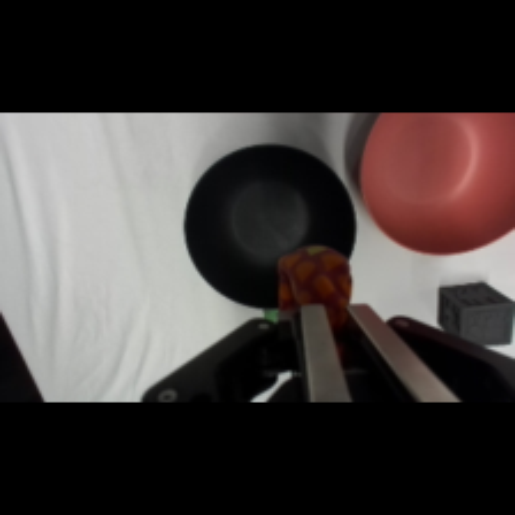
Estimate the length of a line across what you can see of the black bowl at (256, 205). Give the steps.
Actual size ≈ 16.9 cm
Opposite edges: (199, 266), (334, 175)
Apparent size = √((334 - 199)² + (266 - 175)²) = 163 px
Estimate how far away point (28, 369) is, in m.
0.452
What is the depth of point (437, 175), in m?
0.308
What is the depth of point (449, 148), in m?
0.298
